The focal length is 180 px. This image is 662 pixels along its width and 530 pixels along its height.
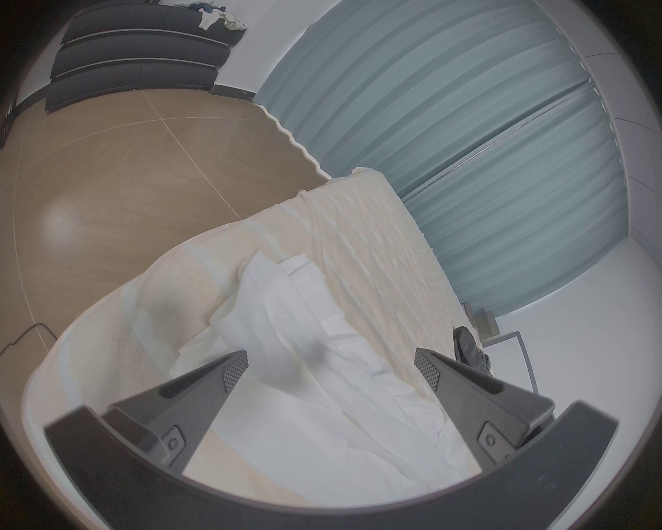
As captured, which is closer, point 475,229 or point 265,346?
point 265,346

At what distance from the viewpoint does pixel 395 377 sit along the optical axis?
204mm

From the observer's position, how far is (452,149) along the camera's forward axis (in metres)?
1.009

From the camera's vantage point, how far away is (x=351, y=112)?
3.741 feet

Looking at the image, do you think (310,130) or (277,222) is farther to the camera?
(310,130)

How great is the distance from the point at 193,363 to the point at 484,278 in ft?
6.818

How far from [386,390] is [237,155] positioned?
3.781 feet

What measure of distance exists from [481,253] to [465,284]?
14.85 inches

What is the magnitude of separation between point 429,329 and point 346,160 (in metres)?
1.417

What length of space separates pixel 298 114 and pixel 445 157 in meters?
1.265

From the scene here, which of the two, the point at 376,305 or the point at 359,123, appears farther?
the point at 359,123

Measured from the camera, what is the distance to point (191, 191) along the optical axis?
564 millimetres

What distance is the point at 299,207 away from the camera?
0.289 metres

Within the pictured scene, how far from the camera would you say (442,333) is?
0.543 m

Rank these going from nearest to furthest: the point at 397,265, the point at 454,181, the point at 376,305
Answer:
the point at 376,305
the point at 397,265
the point at 454,181

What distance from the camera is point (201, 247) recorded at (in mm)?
149

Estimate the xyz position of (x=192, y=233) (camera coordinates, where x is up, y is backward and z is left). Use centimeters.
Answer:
(10.8, -51.7, 47.3)

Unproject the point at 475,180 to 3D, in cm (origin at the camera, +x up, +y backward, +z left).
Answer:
(63.1, -103.5, -109.7)

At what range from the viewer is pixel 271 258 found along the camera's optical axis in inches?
7.66

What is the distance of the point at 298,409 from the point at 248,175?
1009 mm

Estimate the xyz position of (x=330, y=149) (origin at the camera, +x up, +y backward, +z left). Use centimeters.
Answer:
(99.3, -137.3, -0.1)

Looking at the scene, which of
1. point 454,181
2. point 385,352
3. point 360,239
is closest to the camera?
point 385,352

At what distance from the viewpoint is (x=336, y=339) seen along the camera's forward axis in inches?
6.86
